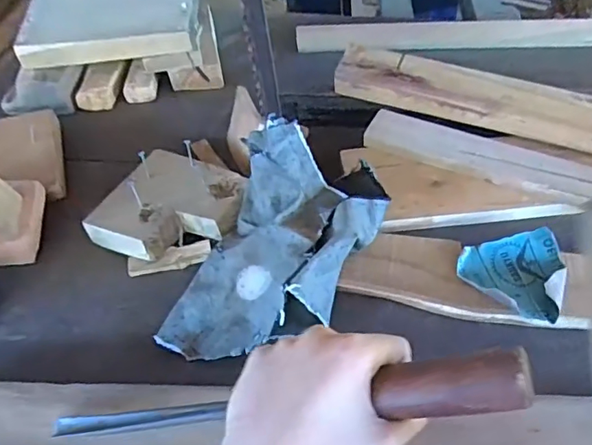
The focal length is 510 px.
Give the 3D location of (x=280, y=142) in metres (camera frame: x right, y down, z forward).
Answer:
(-0.009, -0.065, 0.445)

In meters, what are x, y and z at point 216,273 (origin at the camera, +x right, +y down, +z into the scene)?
(-0.059, 0.041, 0.413)

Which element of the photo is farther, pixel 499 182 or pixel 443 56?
pixel 443 56

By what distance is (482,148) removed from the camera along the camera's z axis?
49.3cm

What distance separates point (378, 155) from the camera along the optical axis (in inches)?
20.16

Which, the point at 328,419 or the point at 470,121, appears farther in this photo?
the point at 470,121

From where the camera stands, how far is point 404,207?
0.46m

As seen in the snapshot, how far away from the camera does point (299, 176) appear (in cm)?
44.5

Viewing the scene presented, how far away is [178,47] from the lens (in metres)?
0.60

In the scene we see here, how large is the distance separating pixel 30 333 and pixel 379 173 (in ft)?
1.05

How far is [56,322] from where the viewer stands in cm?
41.6

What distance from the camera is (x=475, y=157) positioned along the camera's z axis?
48.9 cm

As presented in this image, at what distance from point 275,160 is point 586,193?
0.935 feet

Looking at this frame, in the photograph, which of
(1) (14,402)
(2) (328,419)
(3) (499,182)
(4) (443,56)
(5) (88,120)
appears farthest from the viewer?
(4) (443,56)

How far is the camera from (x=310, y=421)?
0.23m

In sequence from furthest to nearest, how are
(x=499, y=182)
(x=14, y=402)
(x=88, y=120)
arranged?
(x=88, y=120) > (x=499, y=182) > (x=14, y=402)

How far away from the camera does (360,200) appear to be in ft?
1.38

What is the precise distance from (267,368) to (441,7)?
75.6 cm

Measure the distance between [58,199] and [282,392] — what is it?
13.99 inches

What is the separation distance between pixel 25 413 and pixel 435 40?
1.990ft

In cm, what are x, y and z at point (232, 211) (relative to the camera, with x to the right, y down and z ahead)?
(-5.0, -0.7, 45.1)

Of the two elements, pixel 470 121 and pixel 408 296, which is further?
pixel 470 121

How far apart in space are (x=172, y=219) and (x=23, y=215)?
120mm
